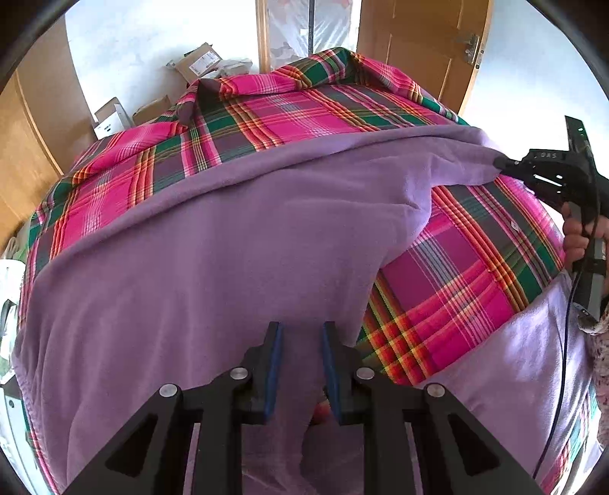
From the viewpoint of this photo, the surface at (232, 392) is 2.6 inches away.
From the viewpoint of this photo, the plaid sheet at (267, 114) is 10.2 inches away.
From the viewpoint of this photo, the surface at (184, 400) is 2.5 inches away.
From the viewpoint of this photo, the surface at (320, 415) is 4.1 inches away.
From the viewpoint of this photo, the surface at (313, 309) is 4.8 inches away.
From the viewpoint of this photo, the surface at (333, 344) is 3.8 inches away.
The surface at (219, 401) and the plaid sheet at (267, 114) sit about 12.4 inches from each other.
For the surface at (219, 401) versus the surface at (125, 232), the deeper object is the surface at (125, 232).
